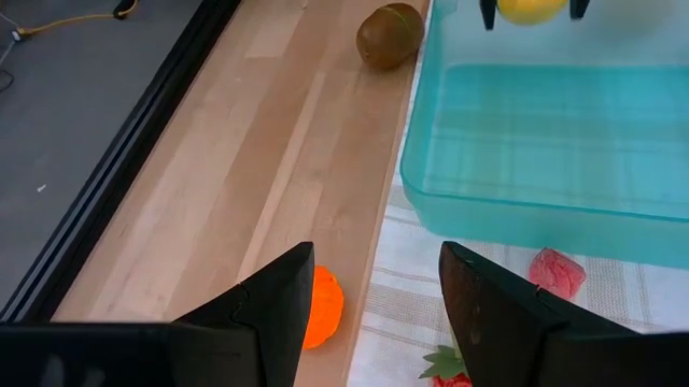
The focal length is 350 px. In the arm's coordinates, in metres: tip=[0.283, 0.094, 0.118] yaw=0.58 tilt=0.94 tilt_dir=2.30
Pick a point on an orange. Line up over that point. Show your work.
Orange: pixel (321, 306)
Where the gripper would land: (406, 336)
Gap right in the image ~ -0.046 m
Gap up in the image ~ 0.013 m
Image right, in the arm's axes = (cos(yaw), sin(yaw)) = (cos(0.58), sin(0.58)) = (0.836, 0.548)
Image up, in the arm's axes = (-sin(yaw), cos(yaw)) = (-0.548, 0.836)
Move = gap right * image right + gap up * image up = -0.046 * (0.836, 0.548) + 0.013 * (-0.548, 0.836) = (-0.046, -0.014) m
New position = tip + move = (0.283, 0.094) + (-0.046, -0.014) = (0.237, 0.080) m
Distance to move = sqrt((-0.046)**2 + (-0.014)**2) = 0.048 m
Already lined up (within 0.02 m)? 0.048 >= 0.02, so no
